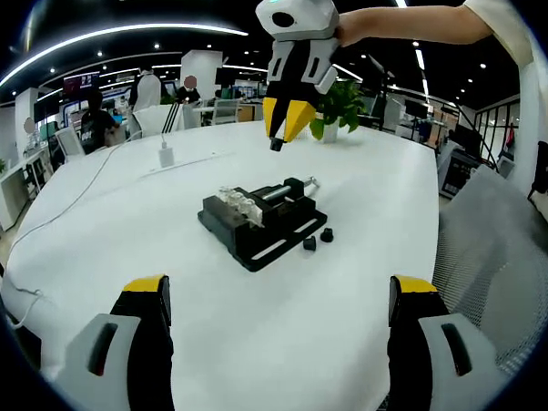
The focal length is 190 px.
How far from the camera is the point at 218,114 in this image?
2769mm

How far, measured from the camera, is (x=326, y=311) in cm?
15.8

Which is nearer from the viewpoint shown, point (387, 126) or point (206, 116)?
point (206, 116)

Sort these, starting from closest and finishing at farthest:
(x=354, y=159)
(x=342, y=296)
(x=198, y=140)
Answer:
(x=342, y=296), (x=354, y=159), (x=198, y=140)

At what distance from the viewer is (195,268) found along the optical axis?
0.194 meters

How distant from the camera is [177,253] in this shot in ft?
0.683

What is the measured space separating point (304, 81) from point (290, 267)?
20.1 cm

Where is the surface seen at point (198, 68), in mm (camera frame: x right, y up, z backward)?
(-2010, 3567, -3847)

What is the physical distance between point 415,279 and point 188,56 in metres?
5.777

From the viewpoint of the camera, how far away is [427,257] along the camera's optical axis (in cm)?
21.1

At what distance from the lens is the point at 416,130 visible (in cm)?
368.8

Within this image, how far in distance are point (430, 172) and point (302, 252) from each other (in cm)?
73.2

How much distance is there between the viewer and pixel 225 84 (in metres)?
3.387

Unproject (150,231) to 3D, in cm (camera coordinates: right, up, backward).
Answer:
(-17.9, -3.9, -23.7)

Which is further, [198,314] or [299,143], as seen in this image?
[299,143]

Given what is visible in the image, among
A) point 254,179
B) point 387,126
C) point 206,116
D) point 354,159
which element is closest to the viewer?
point 254,179

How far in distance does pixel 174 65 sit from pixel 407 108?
21.847 ft

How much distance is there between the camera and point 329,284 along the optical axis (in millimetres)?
186

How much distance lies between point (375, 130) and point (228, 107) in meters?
2.322

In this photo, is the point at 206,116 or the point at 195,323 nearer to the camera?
the point at 195,323

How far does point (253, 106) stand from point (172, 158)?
4.537m

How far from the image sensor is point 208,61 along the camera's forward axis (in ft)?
12.688

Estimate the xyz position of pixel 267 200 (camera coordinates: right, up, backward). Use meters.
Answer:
(-0.009, 0.006, -0.263)
